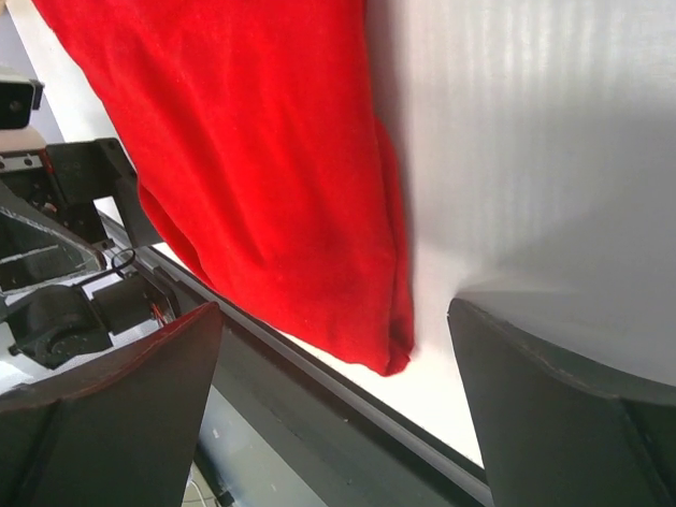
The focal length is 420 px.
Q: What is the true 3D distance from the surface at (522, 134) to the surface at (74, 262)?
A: I'd say 0.276 metres.
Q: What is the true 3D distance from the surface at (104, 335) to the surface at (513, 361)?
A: I'd say 0.498 metres.
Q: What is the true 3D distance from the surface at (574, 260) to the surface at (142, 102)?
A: I'd say 0.210 metres.
